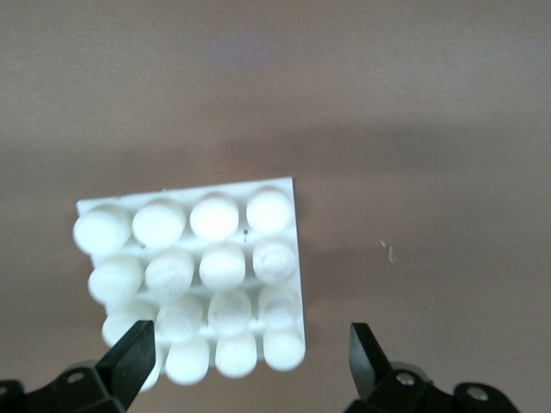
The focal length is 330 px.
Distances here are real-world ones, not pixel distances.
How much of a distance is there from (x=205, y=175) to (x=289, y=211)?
0.06 m

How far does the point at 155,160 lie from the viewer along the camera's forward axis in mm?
196

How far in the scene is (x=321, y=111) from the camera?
197 millimetres

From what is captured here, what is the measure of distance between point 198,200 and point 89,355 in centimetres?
13.6

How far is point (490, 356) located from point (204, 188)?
10.02 inches

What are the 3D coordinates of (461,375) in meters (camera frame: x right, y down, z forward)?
(0.146, 0.133, 0.262)

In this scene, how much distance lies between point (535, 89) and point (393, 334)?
18.8cm

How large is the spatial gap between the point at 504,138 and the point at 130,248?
24.8 cm

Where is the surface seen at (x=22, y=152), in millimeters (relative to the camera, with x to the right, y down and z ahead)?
(-144, -31, 186)

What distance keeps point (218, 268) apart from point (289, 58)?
0.13m

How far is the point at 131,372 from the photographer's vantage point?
0.13 m

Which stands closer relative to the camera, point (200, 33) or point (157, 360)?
point (200, 33)

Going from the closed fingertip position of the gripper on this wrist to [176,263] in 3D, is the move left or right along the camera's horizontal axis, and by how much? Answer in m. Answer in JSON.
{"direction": "left", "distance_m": 0.050}

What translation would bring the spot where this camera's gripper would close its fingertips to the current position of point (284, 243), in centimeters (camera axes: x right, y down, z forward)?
(1.5, -3.8, 3.9)

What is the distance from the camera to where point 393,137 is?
0.20 metres

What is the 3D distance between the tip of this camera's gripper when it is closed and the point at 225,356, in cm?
6.8

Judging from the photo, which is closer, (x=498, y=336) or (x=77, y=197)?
(x=77, y=197)

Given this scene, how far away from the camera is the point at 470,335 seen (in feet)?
0.83

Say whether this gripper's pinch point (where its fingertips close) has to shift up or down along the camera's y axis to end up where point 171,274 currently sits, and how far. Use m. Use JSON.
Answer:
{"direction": "up", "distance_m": 0.021}

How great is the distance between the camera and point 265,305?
0.21 meters

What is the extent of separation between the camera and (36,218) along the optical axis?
198mm

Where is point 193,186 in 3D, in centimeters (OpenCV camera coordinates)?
(-5.1, -1.3, 20.2)

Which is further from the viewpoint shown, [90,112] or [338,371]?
[338,371]

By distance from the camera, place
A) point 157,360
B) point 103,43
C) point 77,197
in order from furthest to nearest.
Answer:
point 157,360, point 77,197, point 103,43

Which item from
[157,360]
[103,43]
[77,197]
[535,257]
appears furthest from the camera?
[535,257]

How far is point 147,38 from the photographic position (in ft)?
0.58

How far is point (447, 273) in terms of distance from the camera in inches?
9.26
